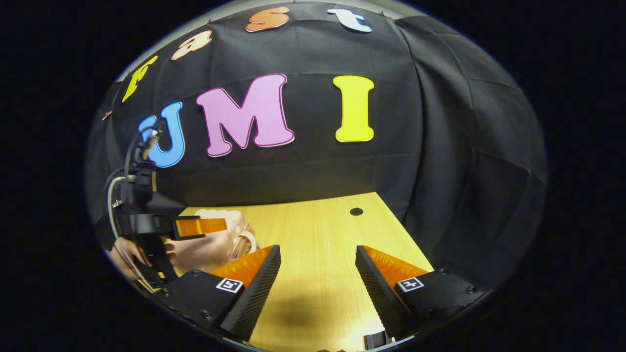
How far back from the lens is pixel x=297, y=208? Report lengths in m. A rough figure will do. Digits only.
0.69
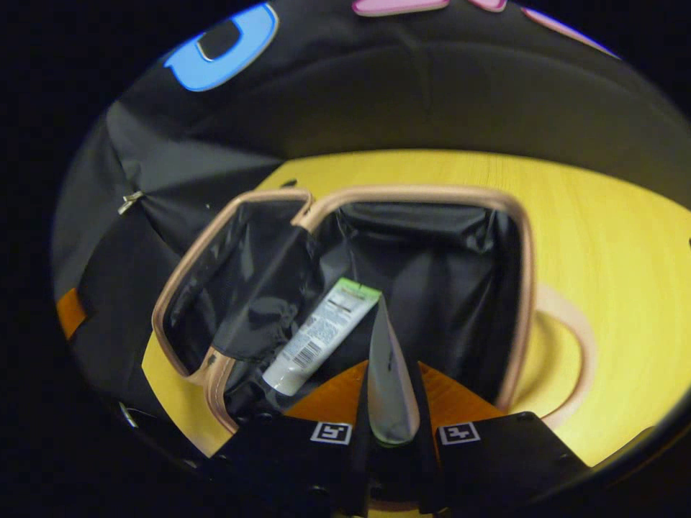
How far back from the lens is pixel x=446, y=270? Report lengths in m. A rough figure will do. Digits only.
0.21
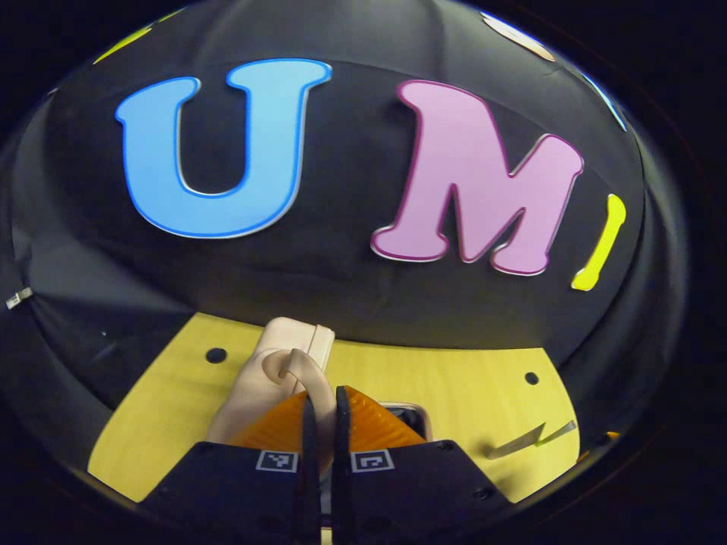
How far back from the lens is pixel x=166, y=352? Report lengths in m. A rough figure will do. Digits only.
0.43
